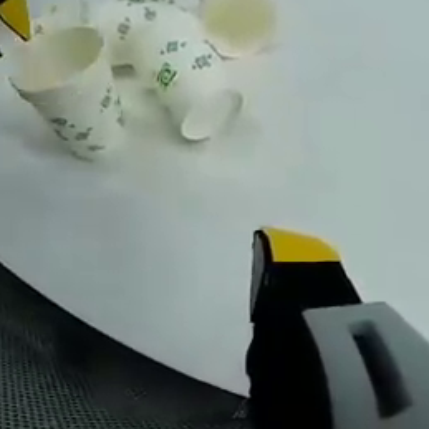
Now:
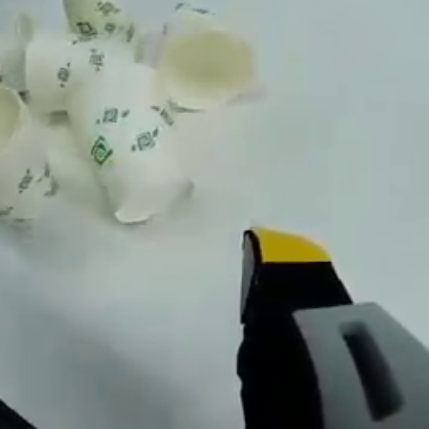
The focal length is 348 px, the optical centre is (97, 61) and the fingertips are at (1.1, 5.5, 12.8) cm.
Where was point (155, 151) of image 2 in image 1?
[211, 70]
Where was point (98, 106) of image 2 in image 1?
[160, 43]
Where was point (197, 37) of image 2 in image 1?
out of view
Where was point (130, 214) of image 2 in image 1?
[193, 130]
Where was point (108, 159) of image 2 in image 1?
[173, 80]
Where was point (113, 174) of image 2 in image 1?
[177, 94]
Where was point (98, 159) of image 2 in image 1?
[164, 82]
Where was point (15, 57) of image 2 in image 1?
[76, 20]
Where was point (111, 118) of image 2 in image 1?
[173, 48]
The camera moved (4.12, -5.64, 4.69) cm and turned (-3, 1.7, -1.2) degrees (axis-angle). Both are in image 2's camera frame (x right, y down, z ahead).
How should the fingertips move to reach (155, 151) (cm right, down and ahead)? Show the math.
Match in image 1: (211, 70)
Lens distortion: small
Corrected for the turn = (211, 70) rotated by (3, -1.7, 1.2) degrees = (200, 54)
Shift in y = 54 - 151 = -97 px
Pixels from centre = 54 - 61 = -7 px
Depth = (focal length · move down - pixels from centre · move ahead) / shift = (348 · (-5.64) - (-7) · 4.69) / (-97) = (-1962.72 - (-32.83)) / (-97) = -1929.89 / (-97) = 19.9 cm
Right of the camera ≈ 3.4 cm
Down from the camera ≈ 5.3 cm
Offset = (right, down, depth) - fingertips = (3.4, 5.3, 19.9) - (1.1, 5.5, 12.8) = (2.3, -0.2, 7.1) cm
Would the fingertips close on that exact spot? no
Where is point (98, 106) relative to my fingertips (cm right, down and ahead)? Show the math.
Match in image 1: (160, 43)
Lens distortion: small
Corrected for the turn = (160, 43) rotated by (3, -1.7, 1.2) degrees = (150, 26)
Shift in y = 26 - 106 = -80 px
Pixels from centre = 26 - 61 = -35 px
Depth = (focal length · move down - pixels from centre · move ahead) / shift = (348 · (-5.64) - (-35) · 4.69) / (-80) = (-1962.72 - (-164.15)) / (-80) = -1798.57 / (-80) = 22.5 cm
Right of the camera = (x - centre x) · depth / focal length = (98 - 97) · 22.5 / 348 = 0.1 cm
Down from the camera = (y - centre y) · depth / focal length = (106 - 61) · 22.5 / 348 = 2.9 cm
Offset = (right, down, depth) - fingertips = (0.1, 2.9, 22.5) - (1.1, 5.5, 12.8) = (-1.0, -2.6, 9.7) cm
Would the fingertips close on that exact spot? no
